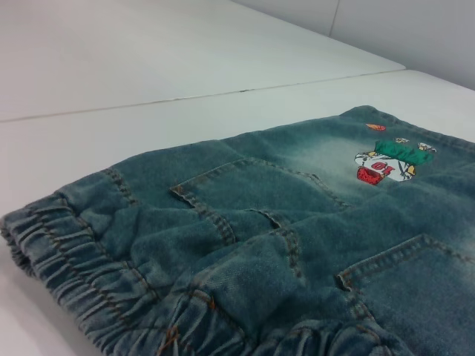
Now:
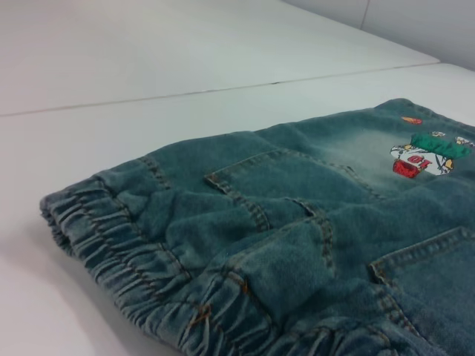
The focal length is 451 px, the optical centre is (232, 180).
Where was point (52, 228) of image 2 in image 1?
[11, 247]
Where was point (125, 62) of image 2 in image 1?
[89, 70]
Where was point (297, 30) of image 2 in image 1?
[264, 36]
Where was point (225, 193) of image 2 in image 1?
[191, 205]
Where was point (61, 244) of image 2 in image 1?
[20, 264]
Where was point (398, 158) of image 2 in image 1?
[362, 165]
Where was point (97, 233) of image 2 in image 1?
[59, 252]
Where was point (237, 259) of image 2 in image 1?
[202, 276]
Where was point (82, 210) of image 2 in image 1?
[43, 229]
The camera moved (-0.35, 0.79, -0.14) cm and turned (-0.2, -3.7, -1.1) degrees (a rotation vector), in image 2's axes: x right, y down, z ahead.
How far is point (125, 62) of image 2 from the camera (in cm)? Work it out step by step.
In image 1: (89, 70)
Lens distortion: small
With the camera's turn undone = (89, 70) rotated by (0.2, 3.7, 1.1) degrees = (122, 68)
Parallax in y = 68 - 62 = 6 px, too small to triangulate
Depth: about 59.3 cm
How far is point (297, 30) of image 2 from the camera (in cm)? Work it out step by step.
In image 1: (264, 36)
Lens distortion: small
With the camera's turn undone = (264, 36) rotated by (0.2, 3.7, 1.1) degrees = (296, 34)
Parallax in y = 34 - 30 = 4 px, too small to triangulate
Depth: about 94.3 cm
